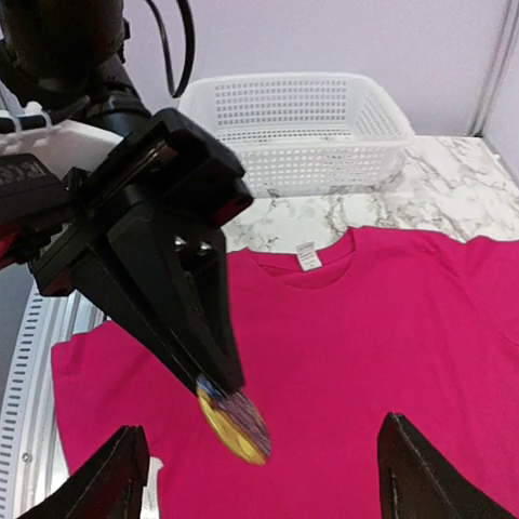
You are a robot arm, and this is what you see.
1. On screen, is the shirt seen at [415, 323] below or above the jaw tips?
above
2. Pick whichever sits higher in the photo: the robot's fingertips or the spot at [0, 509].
the robot's fingertips
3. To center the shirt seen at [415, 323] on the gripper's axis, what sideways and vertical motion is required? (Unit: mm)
right 201mm, down 166mm
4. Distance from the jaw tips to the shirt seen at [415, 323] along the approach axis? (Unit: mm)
approximately 276mm
